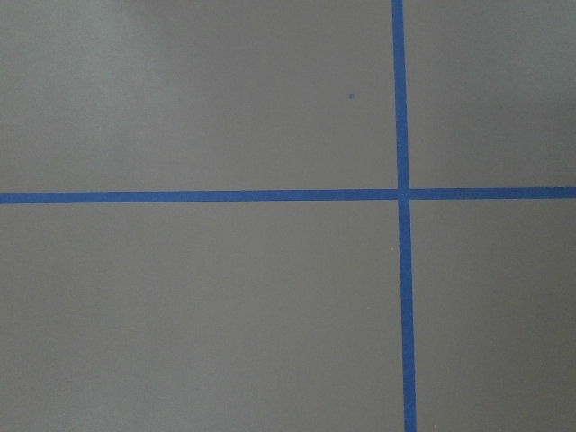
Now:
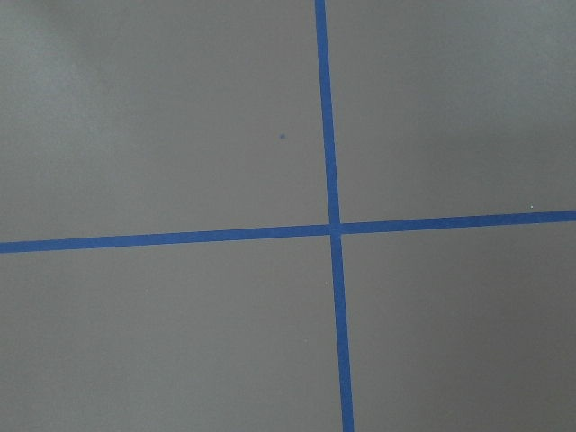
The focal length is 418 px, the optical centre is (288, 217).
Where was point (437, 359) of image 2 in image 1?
[507, 334]
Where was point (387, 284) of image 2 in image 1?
[456, 254]
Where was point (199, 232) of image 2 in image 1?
[261, 191]
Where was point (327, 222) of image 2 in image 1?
[395, 187]
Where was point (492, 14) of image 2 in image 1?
out of view
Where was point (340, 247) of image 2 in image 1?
[408, 213]
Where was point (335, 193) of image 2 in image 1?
[405, 156]
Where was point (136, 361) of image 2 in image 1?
[192, 319]
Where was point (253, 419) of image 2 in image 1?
[310, 385]
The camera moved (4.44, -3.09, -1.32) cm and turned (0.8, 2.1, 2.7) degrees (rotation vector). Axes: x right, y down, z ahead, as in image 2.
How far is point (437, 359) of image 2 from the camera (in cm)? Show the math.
Match in image 1: (507, 334)
Lens distortion: small
With the camera's turn undone = (507, 334) rotated by (-0.8, -2.1, -2.7) degrees = (494, 328)
Shift in x = 494 − 437 = 57 px
Pixels from centre = 494 − 288 = 206 px
Depth = (focal length × move right − pixels from centre × move ahead) ÷ shift = (418 × 4.44 − 206 × (-1.32)) ÷ 57 = (1855.92 − (-271.92)) ÷ 57 = 2127.84 ÷ 57 = 37.3 cm
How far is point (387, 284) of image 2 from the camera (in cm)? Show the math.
Match in image 1: (456, 254)
Lens distortion: small
With the camera's turn undone = (456, 254) rotated by (-0.8, -2.1, -2.7) degrees = (440, 252)
Shift in x = 440 − 387 = 53 px
Pixels from centre = 440 − 288 = 152 px
Depth = (focal length × move right − pixels from centre × move ahead) ÷ shift = (418 × 4.44 − 152 × (-1.32)) ÷ 53 = (1855.92 − (-200.64)) ÷ 53 = 2056.56 ÷ 53 = 38.8 cm
